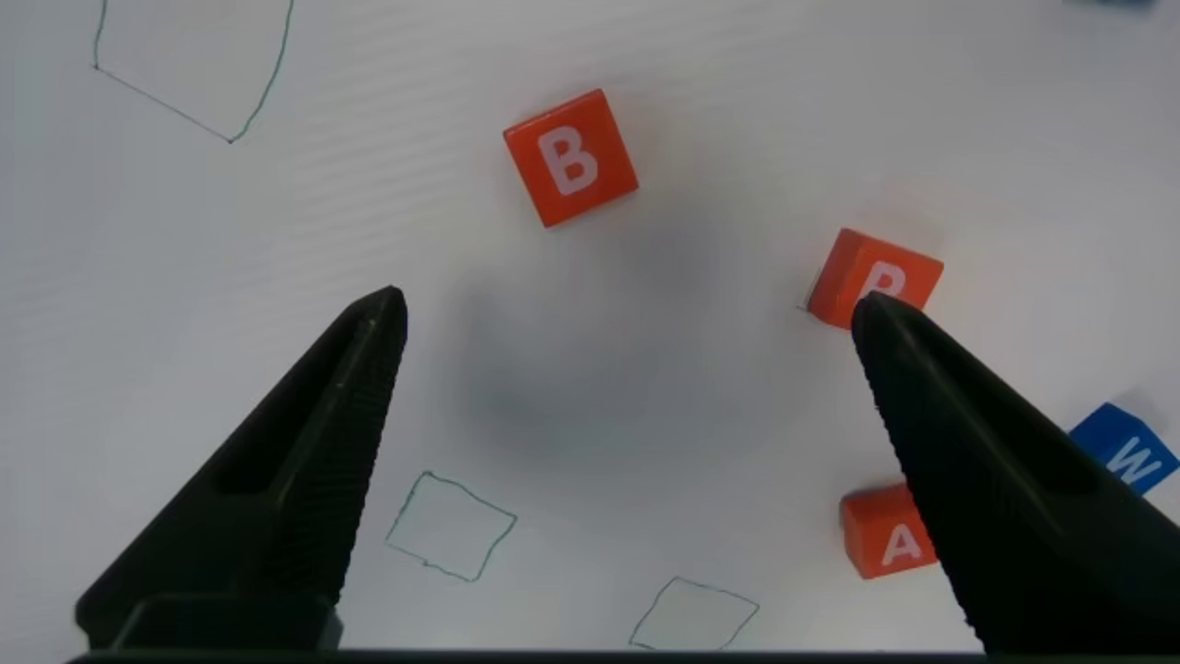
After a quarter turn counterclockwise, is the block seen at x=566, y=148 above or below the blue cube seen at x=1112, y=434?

below

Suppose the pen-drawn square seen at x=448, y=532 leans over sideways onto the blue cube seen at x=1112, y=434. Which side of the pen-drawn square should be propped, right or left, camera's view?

right

